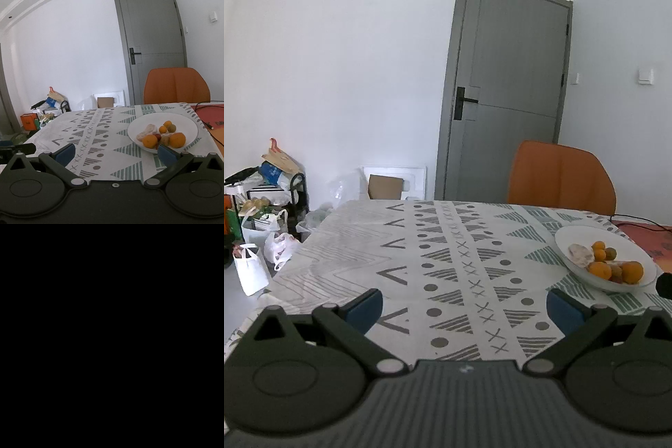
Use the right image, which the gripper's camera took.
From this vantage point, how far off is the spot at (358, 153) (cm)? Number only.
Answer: 165.5
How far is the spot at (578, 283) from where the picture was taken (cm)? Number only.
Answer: 34.6
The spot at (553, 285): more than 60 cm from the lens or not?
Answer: no
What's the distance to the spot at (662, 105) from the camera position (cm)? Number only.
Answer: 73.1
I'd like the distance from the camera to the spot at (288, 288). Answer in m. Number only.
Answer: 0.287
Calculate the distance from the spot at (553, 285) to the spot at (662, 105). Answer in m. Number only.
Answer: 1.062
